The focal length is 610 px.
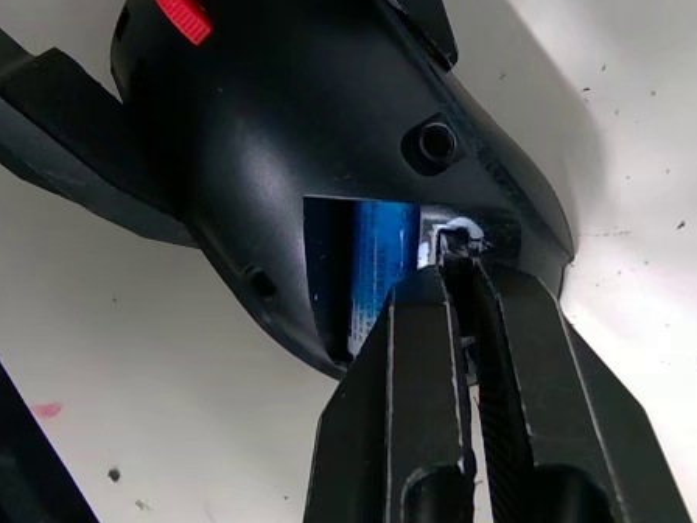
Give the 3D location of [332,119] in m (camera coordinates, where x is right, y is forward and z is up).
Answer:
(-0.003, 0.104, 0.025)

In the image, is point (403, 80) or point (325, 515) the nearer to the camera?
point (325, 515)

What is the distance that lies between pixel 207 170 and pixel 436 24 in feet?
0.162

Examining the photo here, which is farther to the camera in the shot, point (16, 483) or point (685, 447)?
point (16, 483)

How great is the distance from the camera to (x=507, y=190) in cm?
10.0

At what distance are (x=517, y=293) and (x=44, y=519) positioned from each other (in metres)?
0.283

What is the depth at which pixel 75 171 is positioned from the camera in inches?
4.50

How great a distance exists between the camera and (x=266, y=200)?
11.1cm

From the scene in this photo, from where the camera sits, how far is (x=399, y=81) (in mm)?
101

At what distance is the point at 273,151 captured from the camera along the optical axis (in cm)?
10.8

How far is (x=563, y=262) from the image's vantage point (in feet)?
0.373

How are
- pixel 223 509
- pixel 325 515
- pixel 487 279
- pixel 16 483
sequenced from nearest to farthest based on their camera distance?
pixel 325 515
pixel 487 279
pixel 223 509
pixel 16 483

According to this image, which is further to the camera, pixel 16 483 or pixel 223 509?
pixel 16 483

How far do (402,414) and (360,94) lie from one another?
0.059 meters

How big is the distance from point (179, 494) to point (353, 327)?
0.246ft

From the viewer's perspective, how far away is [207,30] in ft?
0.366

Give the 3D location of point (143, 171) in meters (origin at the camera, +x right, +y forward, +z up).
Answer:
(-0.040, 0.122, 0.018)

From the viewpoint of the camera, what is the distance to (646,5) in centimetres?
10.8

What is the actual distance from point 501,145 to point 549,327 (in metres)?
0.043

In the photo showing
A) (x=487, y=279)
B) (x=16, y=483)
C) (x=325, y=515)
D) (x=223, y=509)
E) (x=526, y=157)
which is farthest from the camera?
(x=16, y=483)

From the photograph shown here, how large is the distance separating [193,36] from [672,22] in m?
0.089

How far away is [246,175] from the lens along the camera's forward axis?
112 millimetres

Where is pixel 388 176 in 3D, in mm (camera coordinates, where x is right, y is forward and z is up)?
(7, 103, 14)
